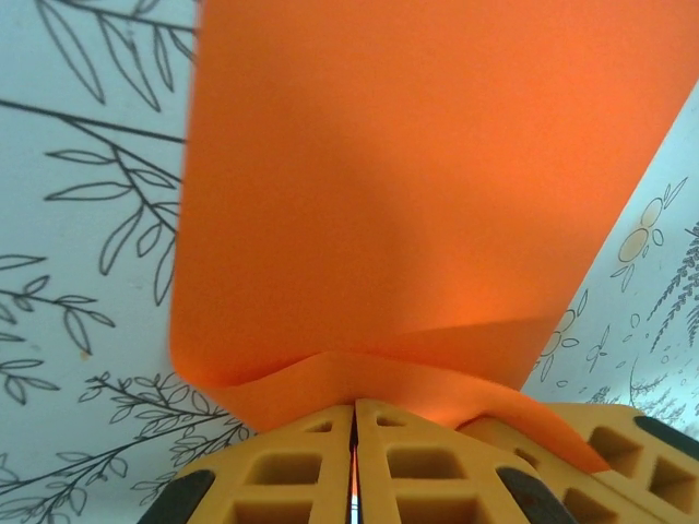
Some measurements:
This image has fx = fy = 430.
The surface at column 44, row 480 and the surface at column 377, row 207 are 6.6 cm apart.
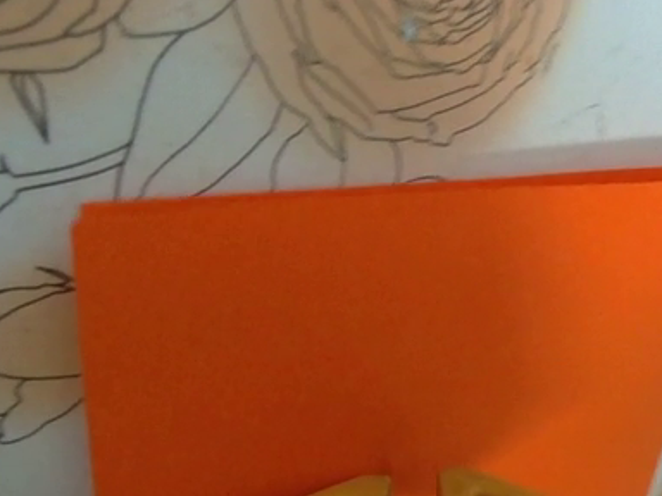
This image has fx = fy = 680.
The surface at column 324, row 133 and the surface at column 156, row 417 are 3.5 cm apart.
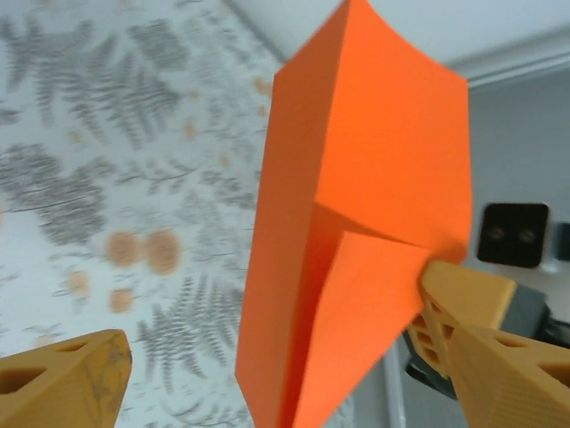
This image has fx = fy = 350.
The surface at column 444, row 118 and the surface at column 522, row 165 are 60.0 cm apart.
